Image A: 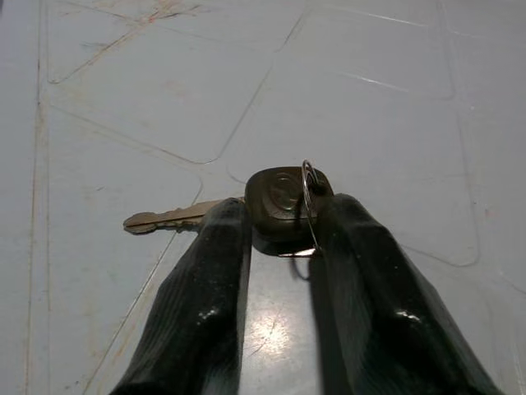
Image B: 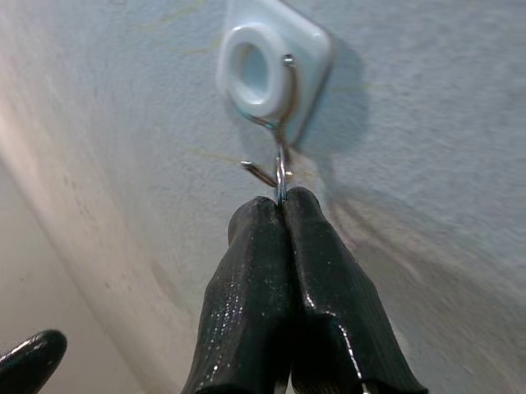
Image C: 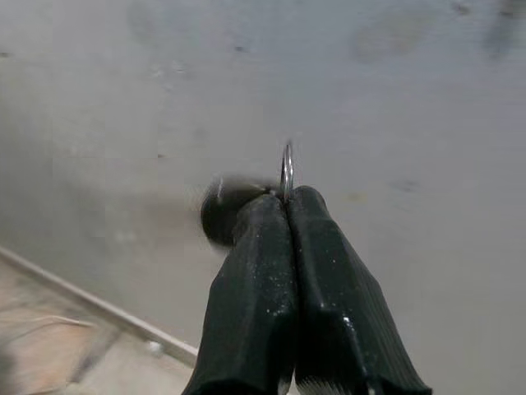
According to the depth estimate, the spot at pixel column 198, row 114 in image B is 6.2 inches from the camera.
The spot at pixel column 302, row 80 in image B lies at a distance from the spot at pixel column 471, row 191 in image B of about 2.2 inches.
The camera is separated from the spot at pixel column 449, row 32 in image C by 11.8 inches.
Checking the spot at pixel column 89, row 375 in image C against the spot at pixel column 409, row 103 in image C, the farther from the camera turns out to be the spot at pixel column 89, row 375 in image C.
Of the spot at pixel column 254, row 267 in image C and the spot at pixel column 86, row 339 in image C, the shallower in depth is the spot at pixel column 254, row 267 in image C.
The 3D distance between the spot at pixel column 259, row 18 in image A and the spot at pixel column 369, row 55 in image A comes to 3.4 inches.
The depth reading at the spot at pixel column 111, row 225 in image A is 4.7 inches.
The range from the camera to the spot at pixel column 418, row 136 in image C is 14.0 inches.
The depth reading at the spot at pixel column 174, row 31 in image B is 5.5 inches.
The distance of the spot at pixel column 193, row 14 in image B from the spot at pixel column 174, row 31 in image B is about 0.7 inches.
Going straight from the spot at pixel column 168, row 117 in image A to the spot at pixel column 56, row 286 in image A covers 3.5 inches.
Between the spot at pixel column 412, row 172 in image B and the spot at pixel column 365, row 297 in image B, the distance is 1.9 inches.
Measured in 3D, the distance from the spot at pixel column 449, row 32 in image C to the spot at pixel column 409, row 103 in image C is 2.8 inches.
